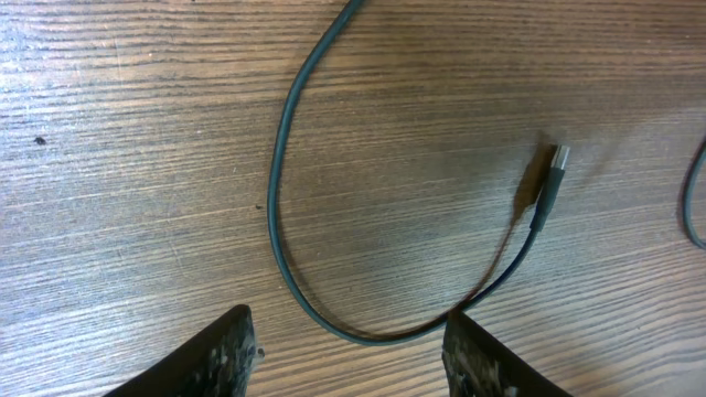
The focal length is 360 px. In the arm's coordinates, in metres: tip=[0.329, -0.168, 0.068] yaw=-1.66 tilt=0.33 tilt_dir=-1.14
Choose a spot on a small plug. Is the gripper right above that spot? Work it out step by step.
Small plug: at (559, 158)
Where the gripper would land: (303, 223)
Gap right in the image ≈ 0.144 m
Gap up in the image ≈ 0.026 m
Image right, in the arm's axes = (cos(yaw), sin(yaw)) = (cos(-1.66), sin(-1.66)) = (-0.089, -0.996)
Image up, in the arm's axes = (-sin(yaw), cos(yaw)) = (0.996, -0.089)
Move = gap right * image right + gap up * image up = 0.144 * (-0.089, -0.996) + 0.026 * (0.996, -0.089) = (0.013, -0.146) m
Target = tip + move = (0.329, -0.168) + (0.013, -0.146) = (0.342, -0.314) m
Length of the move = sqrt(0.013^2 + (-0.146)^2) = 0.147 m
Lined up (within 0.02 m)? 0.147 >= 0.02, so no
